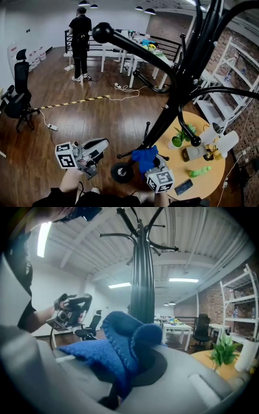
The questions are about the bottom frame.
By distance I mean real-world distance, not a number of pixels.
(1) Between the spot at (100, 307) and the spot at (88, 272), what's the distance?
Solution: 221 centimeters
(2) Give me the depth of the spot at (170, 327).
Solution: 156 centimeters
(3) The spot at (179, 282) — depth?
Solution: 270 centimeters
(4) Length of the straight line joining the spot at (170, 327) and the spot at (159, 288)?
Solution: 295 centimeters
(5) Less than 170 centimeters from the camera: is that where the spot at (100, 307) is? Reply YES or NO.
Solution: NO
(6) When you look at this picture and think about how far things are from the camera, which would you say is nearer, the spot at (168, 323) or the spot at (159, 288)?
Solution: The spot at (168, 323)
